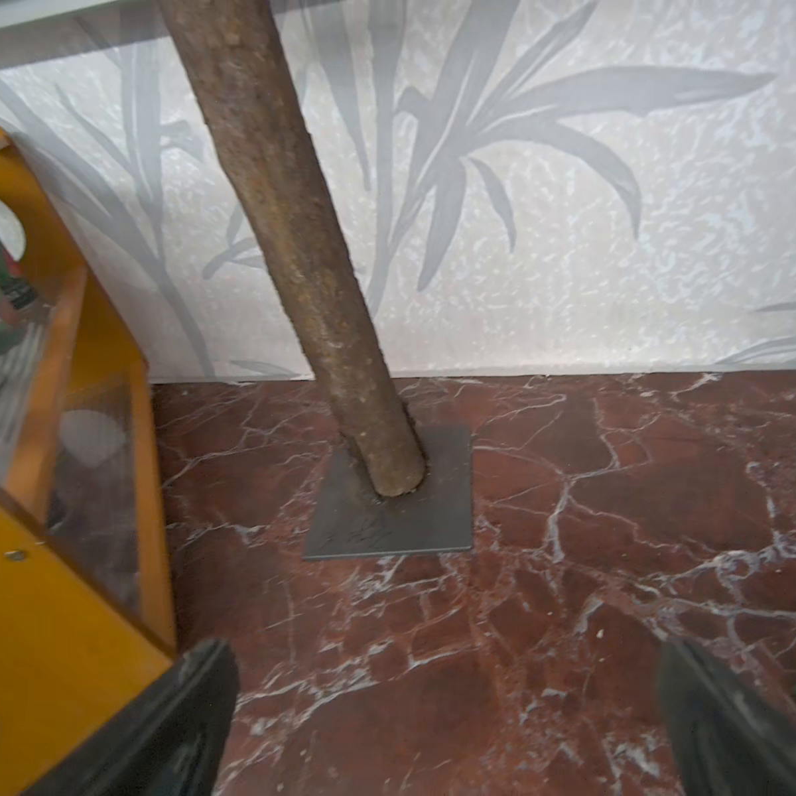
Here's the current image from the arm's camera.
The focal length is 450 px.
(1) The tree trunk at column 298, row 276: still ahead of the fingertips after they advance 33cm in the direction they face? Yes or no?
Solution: No.
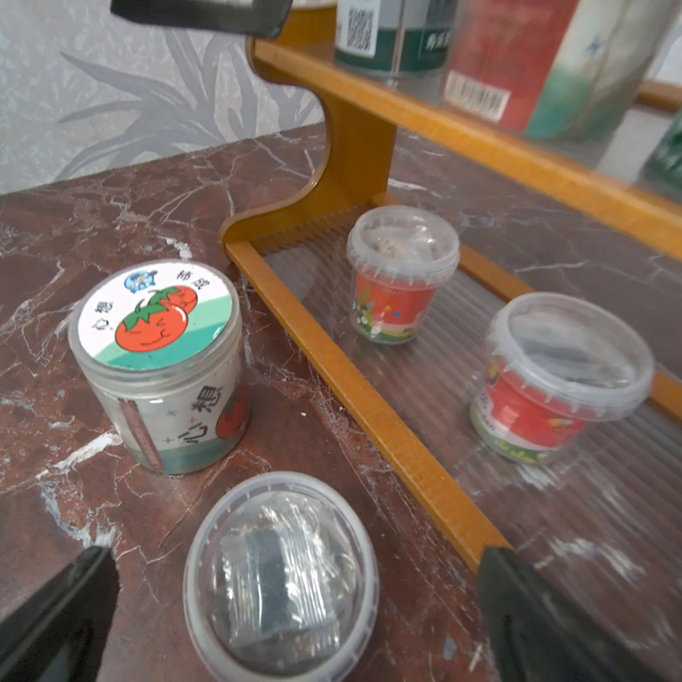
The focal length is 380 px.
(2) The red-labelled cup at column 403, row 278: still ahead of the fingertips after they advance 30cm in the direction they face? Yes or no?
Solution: No.
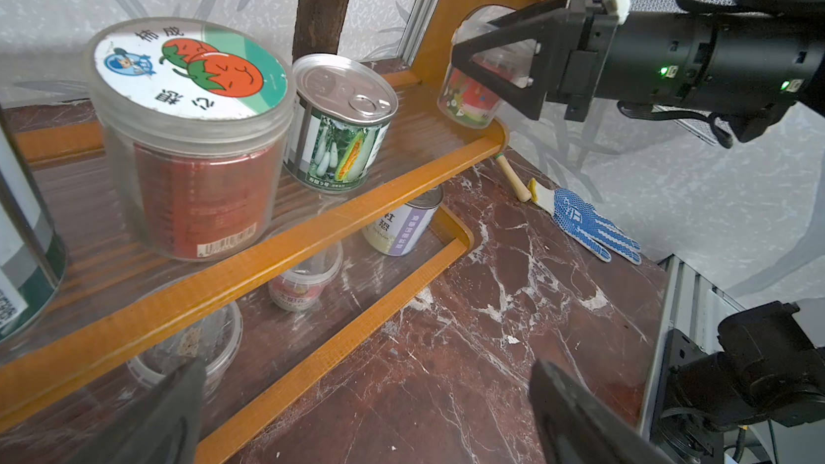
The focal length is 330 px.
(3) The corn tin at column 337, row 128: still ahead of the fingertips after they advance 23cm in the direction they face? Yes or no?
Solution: No.
